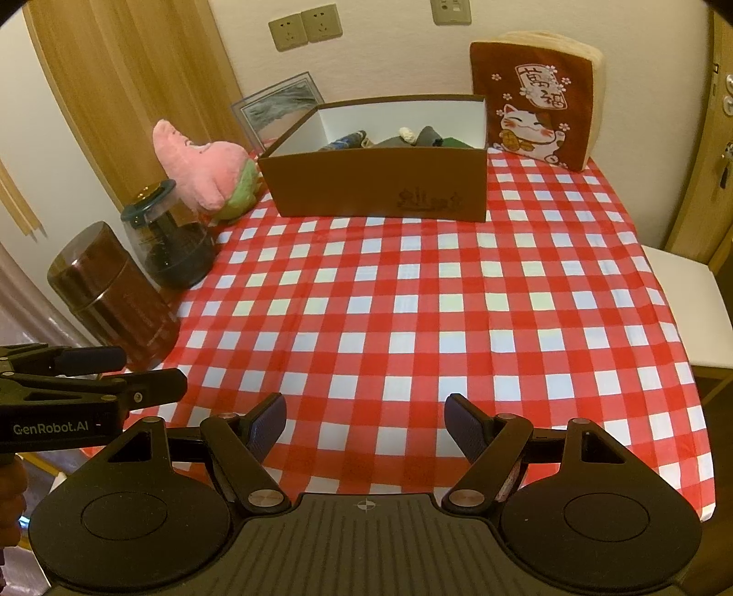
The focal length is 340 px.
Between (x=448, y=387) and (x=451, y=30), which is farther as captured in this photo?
(x=451, y=30)

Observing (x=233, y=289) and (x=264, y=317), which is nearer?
(x=264, y=317)

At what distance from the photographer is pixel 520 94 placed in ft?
1.50

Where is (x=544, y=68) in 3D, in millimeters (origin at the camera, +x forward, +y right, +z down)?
(388, 288, -401)

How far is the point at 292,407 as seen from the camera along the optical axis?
336 mm

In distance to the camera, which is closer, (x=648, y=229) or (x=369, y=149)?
(x=369, y=149)

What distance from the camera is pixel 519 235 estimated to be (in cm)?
42.8

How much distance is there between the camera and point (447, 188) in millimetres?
427

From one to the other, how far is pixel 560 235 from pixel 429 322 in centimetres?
23.7

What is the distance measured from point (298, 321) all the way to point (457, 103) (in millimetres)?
479

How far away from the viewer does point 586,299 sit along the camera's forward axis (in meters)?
0.34

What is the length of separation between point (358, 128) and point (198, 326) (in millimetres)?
490

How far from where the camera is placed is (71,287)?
0.29m

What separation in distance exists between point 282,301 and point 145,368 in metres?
0.22

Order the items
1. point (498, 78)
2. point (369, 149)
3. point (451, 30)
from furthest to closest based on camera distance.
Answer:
point (451, 30)
point (498, 78)
point (369, 149)

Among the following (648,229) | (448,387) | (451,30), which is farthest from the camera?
(648,229)

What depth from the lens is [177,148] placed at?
1.631ft

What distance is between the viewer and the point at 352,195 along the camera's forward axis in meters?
0.48

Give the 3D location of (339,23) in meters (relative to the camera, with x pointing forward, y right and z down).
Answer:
(0.567, -0.059, -0.670)

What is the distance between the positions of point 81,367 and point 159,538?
7.95 inches

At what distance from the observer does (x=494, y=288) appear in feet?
1.25

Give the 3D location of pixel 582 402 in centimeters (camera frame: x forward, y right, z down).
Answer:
(27.1, 20.6, 8.1)

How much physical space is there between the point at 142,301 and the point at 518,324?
1.471 ft
